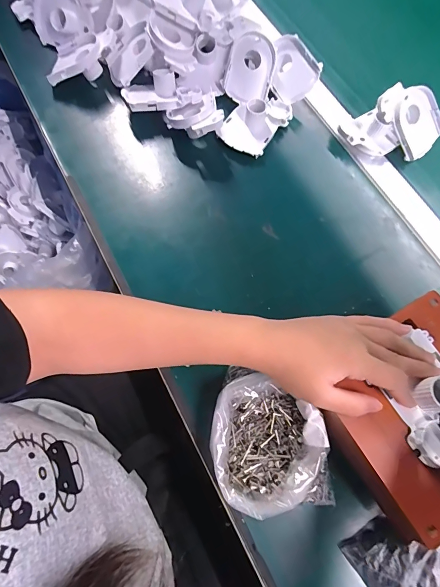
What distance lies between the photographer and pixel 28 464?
22.6cm

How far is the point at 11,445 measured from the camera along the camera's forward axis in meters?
0.23

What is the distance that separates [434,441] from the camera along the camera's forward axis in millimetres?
271

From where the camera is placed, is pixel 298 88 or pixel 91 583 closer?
pixel 91 583

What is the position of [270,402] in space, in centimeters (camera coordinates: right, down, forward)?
(4.7, 10.3, 32.1)

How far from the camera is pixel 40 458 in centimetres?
23.6

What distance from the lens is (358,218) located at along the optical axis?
424 mm

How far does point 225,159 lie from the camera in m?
0.45

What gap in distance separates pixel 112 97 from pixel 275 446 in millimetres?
492

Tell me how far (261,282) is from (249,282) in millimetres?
13

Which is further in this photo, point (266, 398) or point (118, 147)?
point (118, 147)

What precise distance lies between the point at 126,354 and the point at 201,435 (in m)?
0.11

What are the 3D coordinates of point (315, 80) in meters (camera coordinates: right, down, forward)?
(0.125, -0.279, 0.445)

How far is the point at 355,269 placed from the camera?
404 millimetres

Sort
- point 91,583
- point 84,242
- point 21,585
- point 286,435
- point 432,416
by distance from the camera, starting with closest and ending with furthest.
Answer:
point 21,585 → point 91,583 → point 432,416 → point 286,435 → point 84,242

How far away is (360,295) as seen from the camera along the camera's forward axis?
39.6 centimetres

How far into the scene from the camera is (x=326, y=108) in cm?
45.7

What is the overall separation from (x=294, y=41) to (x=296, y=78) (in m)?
0.04

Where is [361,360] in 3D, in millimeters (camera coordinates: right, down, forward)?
(108, 51, 260)

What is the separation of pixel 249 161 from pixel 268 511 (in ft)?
1.28

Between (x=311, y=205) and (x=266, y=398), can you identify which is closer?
(x=266, y=398)

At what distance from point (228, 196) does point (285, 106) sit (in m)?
0.16

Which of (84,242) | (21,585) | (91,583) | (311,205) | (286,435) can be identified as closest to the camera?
(21,585)
